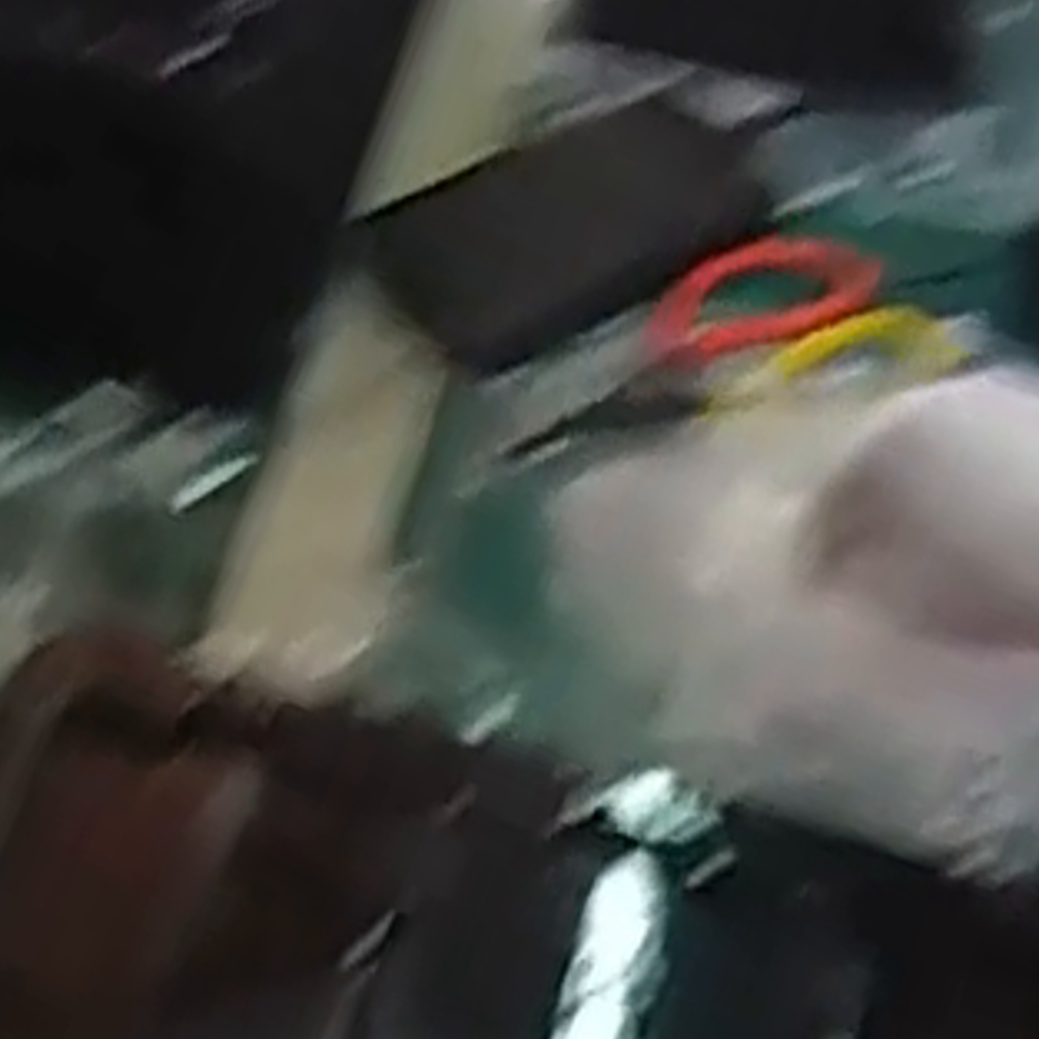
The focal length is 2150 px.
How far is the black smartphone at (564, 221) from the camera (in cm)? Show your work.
Edge pixels: (396, 311), (748, 138)
Physical size across the line of sight ≈ 14.4 cm
Apparent size = √((748 − 396)² + (311 − 138)²) = 392 px
Depth = focal length × physical size ÷ apparent size = 2150 × 14.4 ÷ 392 = 79.0 cm
